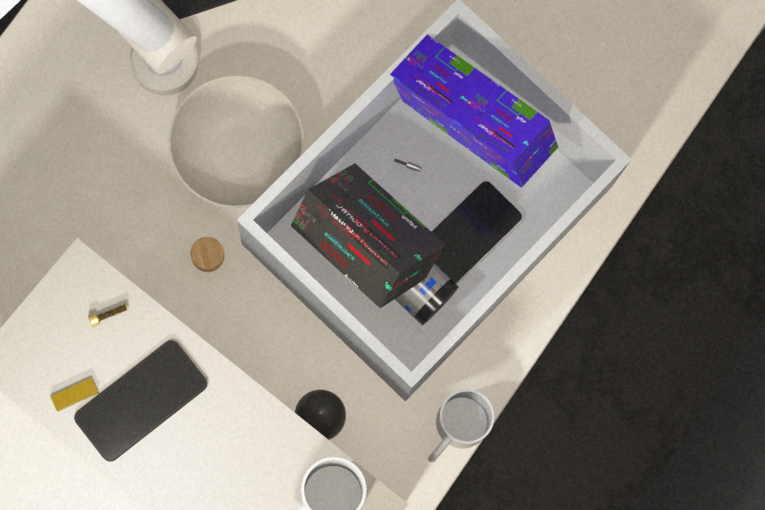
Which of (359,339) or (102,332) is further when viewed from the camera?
(359,339)

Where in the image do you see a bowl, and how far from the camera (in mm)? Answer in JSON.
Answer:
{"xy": [234, 139], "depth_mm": 2643}

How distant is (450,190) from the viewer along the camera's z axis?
2642 millimetres

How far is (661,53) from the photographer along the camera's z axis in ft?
8.820

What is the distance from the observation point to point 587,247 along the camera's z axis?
103.88 inches

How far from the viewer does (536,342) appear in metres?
2.614

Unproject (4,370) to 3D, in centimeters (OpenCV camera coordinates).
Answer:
(-43.5, 13.3, 228.2)

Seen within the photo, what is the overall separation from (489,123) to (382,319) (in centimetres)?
33.1

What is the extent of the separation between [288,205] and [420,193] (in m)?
0.179

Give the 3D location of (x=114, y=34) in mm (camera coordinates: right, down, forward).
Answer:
(-361, -296, 2666)

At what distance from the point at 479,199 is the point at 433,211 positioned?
62 mm

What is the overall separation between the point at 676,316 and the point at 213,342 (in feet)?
4.066

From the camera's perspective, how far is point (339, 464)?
2.230 metres

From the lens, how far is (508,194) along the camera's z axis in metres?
2.644

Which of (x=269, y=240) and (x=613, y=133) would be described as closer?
(x=269, y=240)

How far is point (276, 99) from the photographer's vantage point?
102.73 inches

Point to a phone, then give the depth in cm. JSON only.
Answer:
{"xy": [140, 401], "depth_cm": 227.3}

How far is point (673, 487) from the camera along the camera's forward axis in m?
3.259
